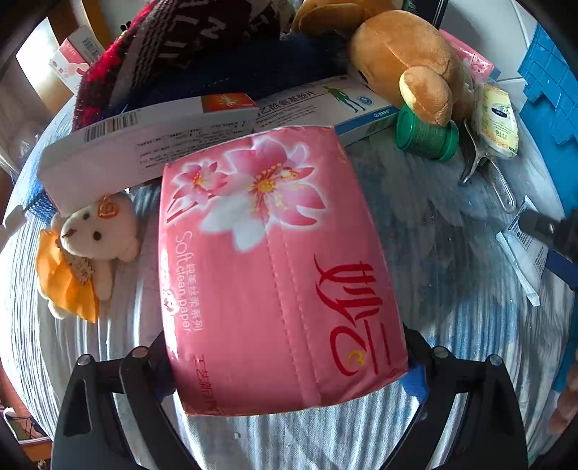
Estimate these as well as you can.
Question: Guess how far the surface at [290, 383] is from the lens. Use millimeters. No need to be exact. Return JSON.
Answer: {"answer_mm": 63}

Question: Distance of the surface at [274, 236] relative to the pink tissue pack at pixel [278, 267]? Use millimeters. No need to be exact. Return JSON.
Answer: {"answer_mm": 11}

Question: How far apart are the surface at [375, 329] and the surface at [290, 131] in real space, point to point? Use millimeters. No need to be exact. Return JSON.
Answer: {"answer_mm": 89}

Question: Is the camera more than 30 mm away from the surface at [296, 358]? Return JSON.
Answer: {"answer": true}

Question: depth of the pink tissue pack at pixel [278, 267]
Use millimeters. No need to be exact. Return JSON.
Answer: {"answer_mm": 76}

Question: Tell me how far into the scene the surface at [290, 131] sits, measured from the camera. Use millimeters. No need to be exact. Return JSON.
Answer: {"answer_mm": 92}

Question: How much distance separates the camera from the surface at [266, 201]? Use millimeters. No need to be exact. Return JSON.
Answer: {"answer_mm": 84}

